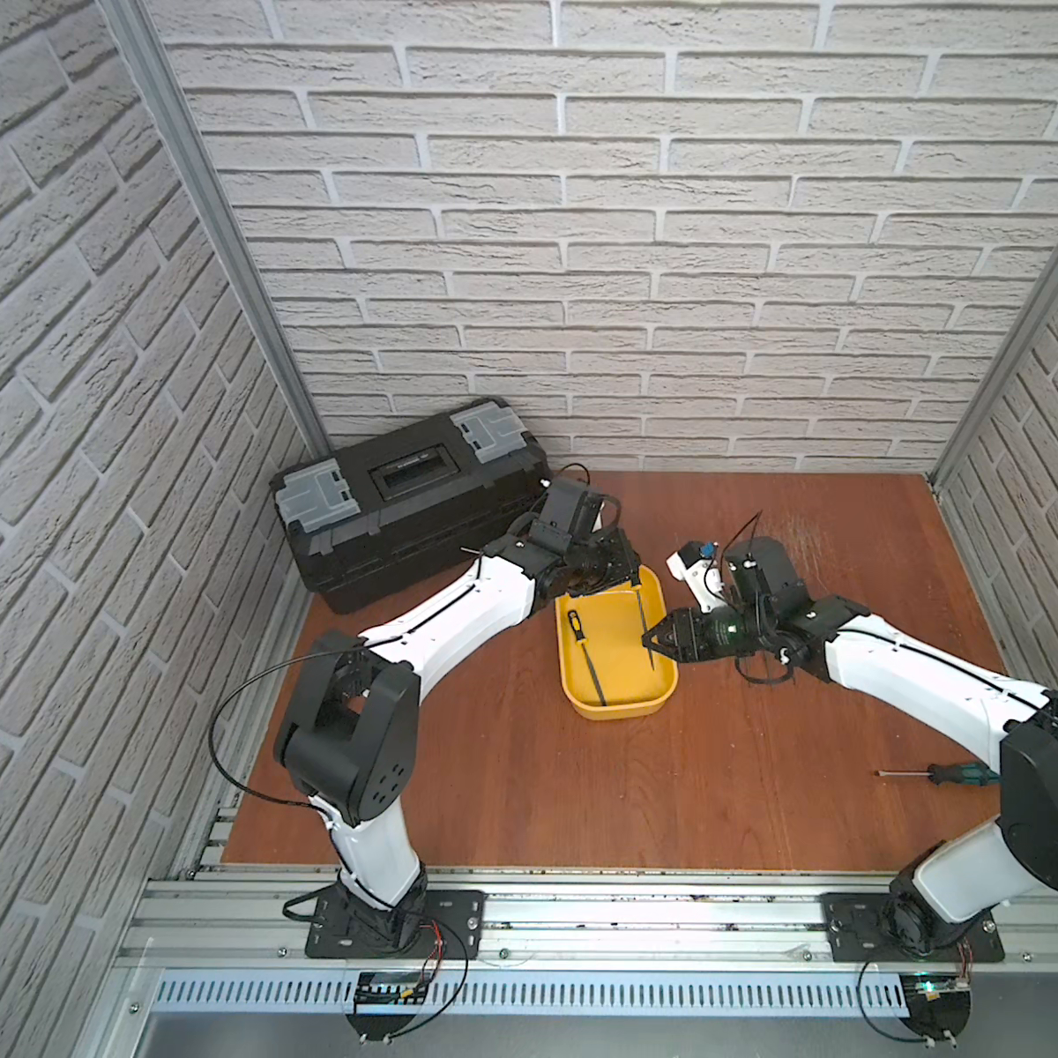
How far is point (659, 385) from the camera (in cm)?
112.4
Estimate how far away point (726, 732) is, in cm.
91.7
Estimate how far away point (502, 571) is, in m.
0.627
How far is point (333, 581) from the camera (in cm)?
93.5
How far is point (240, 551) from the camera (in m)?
0.968
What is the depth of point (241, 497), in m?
0.970
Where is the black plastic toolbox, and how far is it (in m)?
(361, 525), 0.929 m
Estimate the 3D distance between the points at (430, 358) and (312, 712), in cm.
73.7
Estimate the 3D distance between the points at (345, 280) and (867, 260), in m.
0.785
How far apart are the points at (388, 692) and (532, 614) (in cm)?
21.0
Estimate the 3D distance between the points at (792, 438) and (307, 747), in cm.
99.3
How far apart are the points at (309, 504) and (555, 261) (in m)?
0.511
